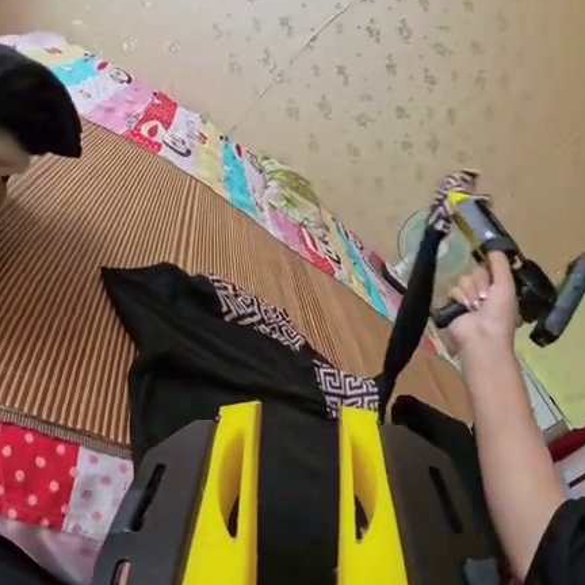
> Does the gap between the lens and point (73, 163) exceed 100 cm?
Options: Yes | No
No
